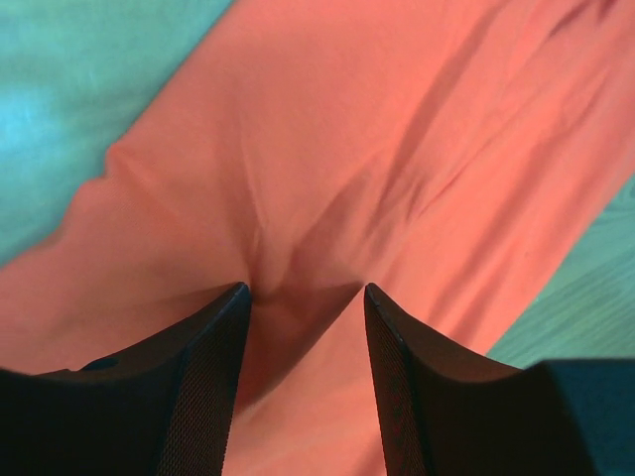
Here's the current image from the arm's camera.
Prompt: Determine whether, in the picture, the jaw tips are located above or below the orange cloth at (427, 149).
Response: The jaw tips appear below the orange cloth at (427, 149) in the picture.

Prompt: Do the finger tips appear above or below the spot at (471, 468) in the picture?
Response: In the picture, the finger tips are above the spot at (471, 468).

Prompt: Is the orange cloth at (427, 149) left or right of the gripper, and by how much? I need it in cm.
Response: Roughly 5.5 cm to the right.

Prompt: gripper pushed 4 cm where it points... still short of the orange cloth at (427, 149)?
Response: Yes

